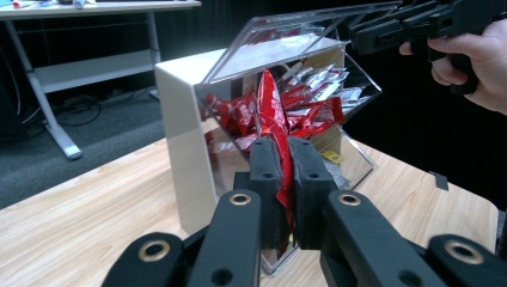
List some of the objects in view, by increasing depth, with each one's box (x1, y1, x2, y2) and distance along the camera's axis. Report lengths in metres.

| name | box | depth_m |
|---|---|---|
| white clear plastic bin | [155, 2, 398, 233] | 0.250 |
| yellow packet | [322, 151, 344, 164] | 0.434 |
| white desk | [0, 1, 201, 159] | 1.467 |

